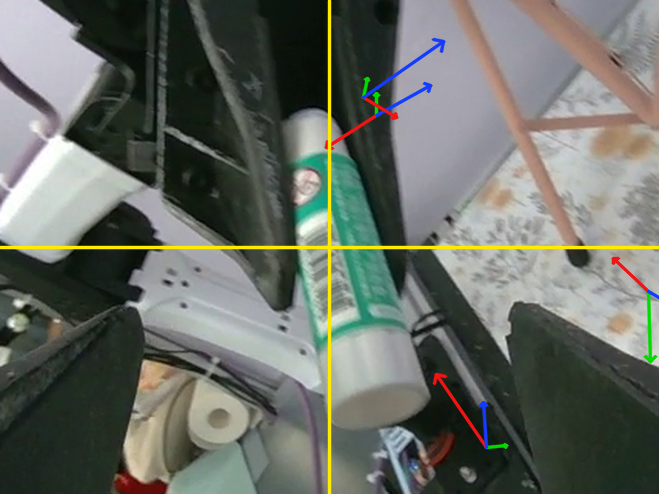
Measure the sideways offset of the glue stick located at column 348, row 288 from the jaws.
Right by 0.2 in.
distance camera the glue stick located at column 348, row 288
5.2 in.
